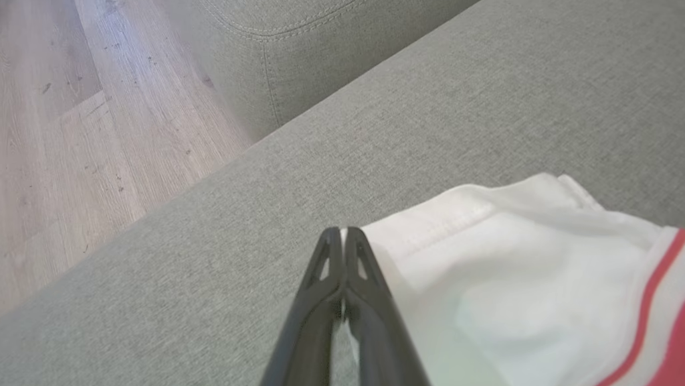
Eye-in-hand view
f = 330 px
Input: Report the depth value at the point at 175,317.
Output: 157mm
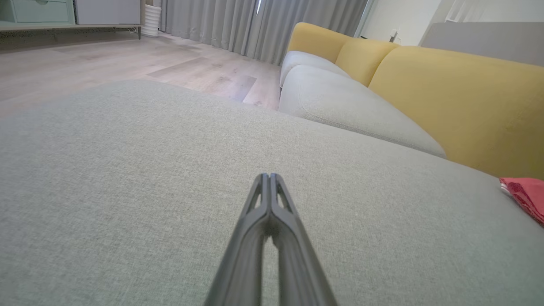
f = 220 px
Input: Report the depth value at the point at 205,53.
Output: 2809mm
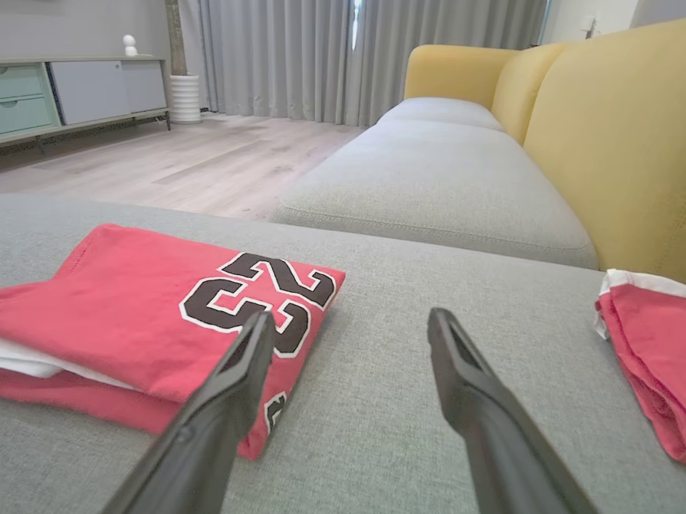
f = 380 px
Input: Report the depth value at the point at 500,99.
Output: 2108mm
